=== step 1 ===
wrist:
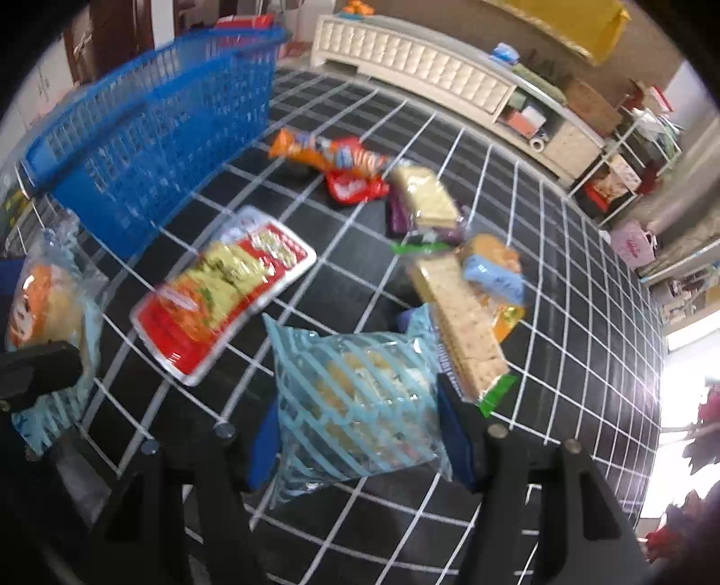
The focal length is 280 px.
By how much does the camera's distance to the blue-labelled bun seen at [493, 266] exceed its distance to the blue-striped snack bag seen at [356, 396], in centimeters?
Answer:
That's about 11.3 cm.
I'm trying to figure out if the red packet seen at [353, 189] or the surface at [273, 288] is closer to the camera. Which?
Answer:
The surface at [273, 288] is the nearer one.
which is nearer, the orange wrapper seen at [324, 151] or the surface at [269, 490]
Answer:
That's the surface at [269, 490].
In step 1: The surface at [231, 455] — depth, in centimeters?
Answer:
I'd estimate 6.3 cm.
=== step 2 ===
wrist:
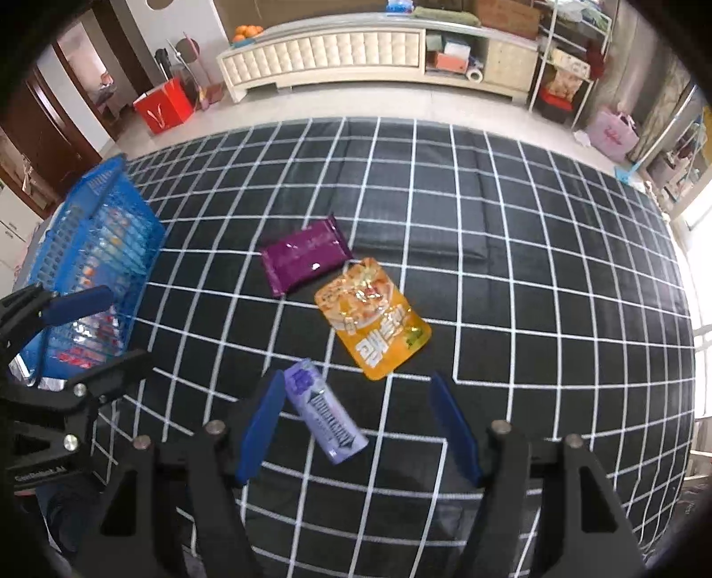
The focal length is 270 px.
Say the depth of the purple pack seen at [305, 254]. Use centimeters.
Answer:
Its depth is about 24.4 cm.
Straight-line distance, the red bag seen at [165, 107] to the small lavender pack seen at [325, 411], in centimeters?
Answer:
Straight line: 210.6 cm.
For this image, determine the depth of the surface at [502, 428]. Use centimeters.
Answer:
About 7.1 cm from the camera.
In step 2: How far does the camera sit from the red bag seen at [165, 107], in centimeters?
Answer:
I'd estimate 112.6 cm.
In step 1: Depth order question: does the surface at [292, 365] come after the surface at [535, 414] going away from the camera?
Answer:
No
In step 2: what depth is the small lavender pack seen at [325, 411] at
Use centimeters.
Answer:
Looks like 18.0 cm.
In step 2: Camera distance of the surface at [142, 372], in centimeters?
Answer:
Looks like 10.5 cm.
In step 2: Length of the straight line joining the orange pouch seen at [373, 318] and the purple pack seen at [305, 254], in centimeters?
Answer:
About 8.6 cm apart.
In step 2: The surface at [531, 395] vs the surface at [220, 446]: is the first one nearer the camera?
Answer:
No
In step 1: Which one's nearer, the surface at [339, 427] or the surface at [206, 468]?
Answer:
The surface at [206, 468] is closer to the camera.
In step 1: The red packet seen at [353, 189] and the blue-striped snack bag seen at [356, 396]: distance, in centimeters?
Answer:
About 19.9 cm, straight-line.
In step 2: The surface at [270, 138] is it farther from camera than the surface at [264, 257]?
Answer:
Yes
